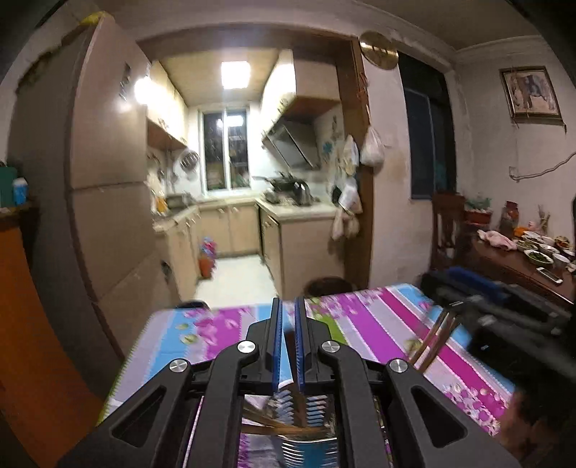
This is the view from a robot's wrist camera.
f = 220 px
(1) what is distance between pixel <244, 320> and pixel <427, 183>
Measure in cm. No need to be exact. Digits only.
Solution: 180
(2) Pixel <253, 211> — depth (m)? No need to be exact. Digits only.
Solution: 2.89
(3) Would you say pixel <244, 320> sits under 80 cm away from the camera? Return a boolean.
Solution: True
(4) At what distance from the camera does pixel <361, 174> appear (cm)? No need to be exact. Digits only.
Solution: 136
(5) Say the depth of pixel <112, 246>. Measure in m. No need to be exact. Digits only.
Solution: 0.61
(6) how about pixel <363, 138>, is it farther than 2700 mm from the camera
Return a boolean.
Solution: False
